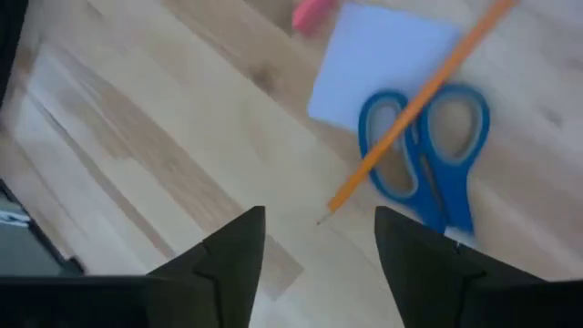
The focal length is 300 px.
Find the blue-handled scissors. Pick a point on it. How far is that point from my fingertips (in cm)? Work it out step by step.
Where the fingertips would meet: pixel (321, 215), depth ≈ 10.9 cm
Blue-handled scissors: pixel (444, 210), depth ≈ 17.8 cm
Forward = object depth - fingertip depth = 17.8 - 10.9 = 6.9 cm
Right of the fingertips ≈ 8.1 cm
Down from the fingertips ≈ 0.9 cm
Distance = √(forward² + right² + down²) = √(6.9² + 8.1² + 0.9²) = 10.7 cm
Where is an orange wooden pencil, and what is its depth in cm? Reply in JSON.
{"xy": [472, 35], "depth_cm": 16.6}
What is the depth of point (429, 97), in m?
0.170
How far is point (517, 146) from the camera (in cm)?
16.8
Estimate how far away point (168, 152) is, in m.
0.270
